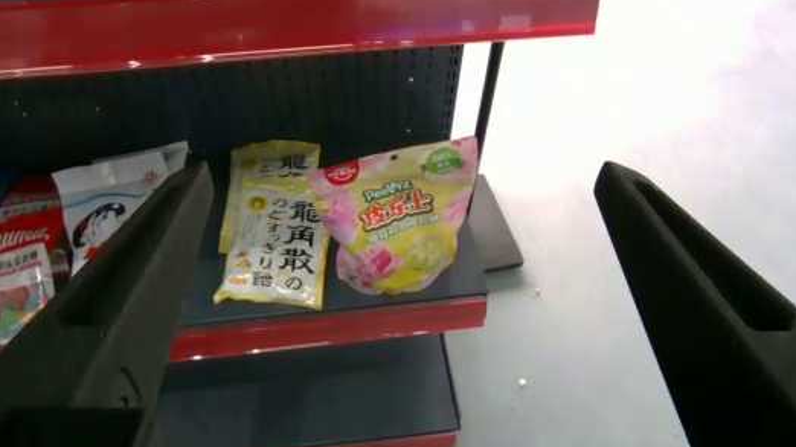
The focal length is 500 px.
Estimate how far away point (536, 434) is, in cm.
99.9
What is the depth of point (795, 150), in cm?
145.7
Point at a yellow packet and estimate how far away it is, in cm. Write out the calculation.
Position in the image: (278, 255)
Edges: (235, 238), (327, 246)
Size in the image = √((327 - 235)² + (246 - 238)²) = 92 px
Actual size ≈ 12.0 cm
Distance from the camera = focal length · actual size / size in the image = 500 · 12.0 / 92 = 65.2 cm
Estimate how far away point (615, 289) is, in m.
1.20
